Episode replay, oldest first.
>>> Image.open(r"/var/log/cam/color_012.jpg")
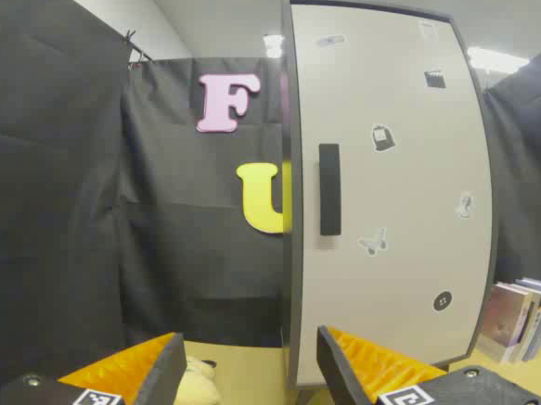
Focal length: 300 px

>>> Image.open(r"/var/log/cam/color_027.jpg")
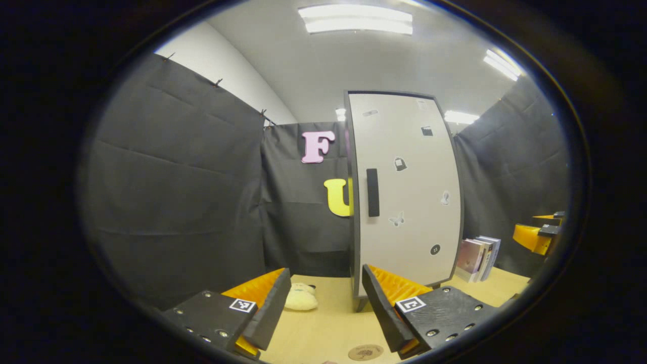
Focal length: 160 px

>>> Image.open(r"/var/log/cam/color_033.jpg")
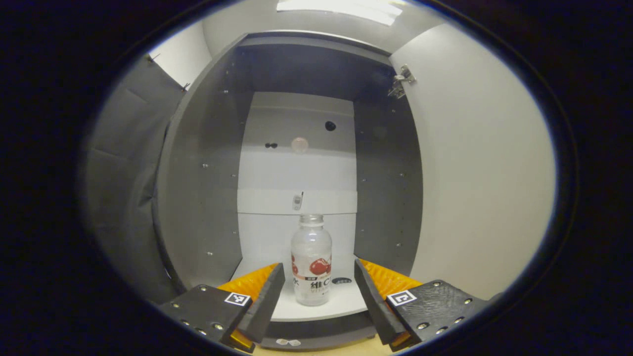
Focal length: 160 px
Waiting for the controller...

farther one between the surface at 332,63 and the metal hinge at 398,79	the surface at 332,63
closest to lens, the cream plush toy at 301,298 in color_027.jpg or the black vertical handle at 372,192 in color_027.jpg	the black vertical handle
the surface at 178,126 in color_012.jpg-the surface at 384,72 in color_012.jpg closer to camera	the surface at 384,72 in color_012.jpg
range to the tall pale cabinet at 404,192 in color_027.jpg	44.3 cm
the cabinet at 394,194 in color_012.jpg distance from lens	45.0 cm
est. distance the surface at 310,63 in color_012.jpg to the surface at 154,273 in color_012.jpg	105.7 cm
